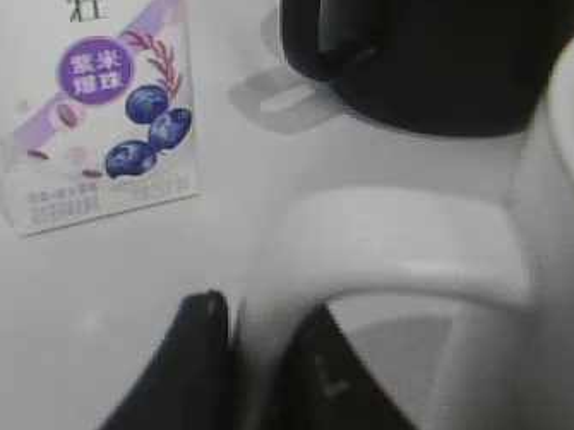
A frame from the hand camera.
- greater camera distance (point x=417, y=57, point x=160, y=269): point x=417, y=57
- deeper of point x=69, y=292 and point x=556, y=225: point x=69, y=292
- point x=141, y=100 vs point x=461, y=290 nearer camera: point x=461, y=290
- camera depth of point x=192, y=156 (inches): 9
- spatial distance point x=160, y=269 to point x=461, y=290 (inches): 5
- distance from point x=69, y=292 to point x=141, y=100 (inches): 2
